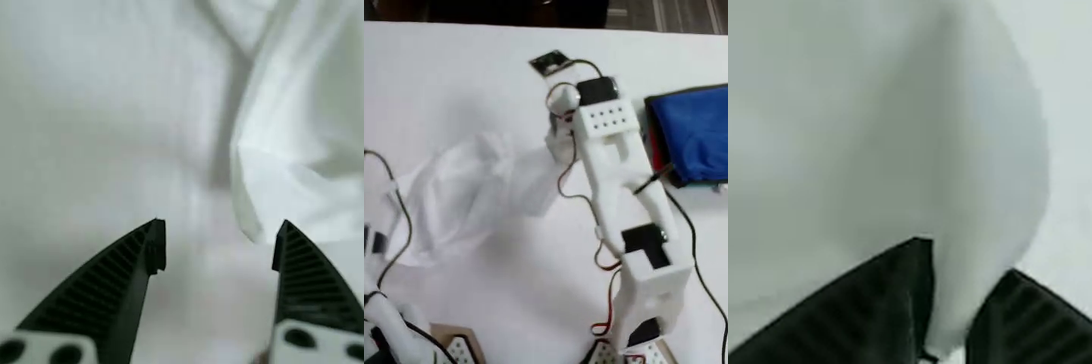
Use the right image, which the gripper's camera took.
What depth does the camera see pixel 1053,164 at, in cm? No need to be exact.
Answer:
21 centimetres
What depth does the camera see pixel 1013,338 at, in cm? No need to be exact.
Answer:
12 centimetres
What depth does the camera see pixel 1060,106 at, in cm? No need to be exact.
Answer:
20 centimetres
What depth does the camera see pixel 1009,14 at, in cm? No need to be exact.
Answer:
19 centimetres
